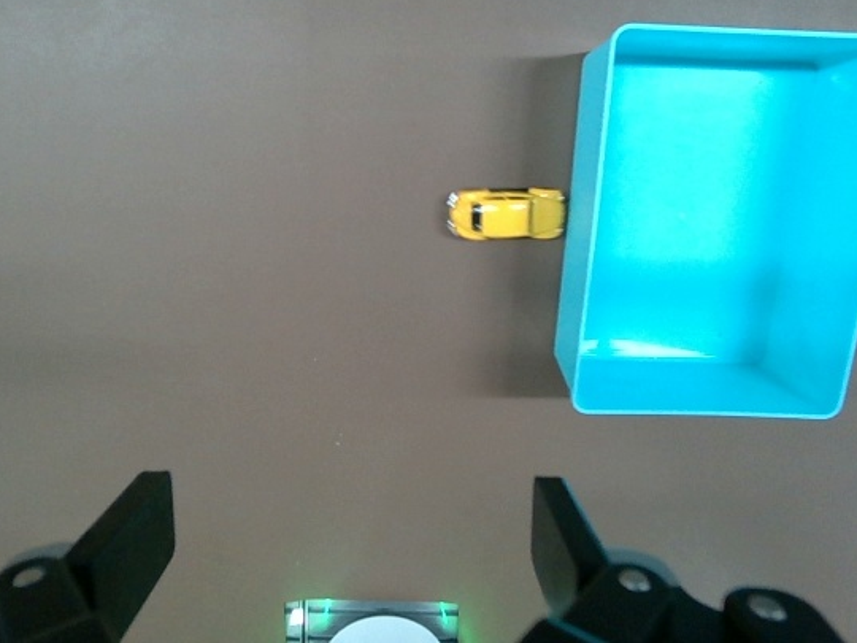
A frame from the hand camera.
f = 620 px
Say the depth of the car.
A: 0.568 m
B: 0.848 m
A: 0.568 m
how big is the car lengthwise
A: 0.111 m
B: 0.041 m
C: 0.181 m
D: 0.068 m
A: 0.111 m
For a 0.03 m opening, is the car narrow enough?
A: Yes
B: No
B: No
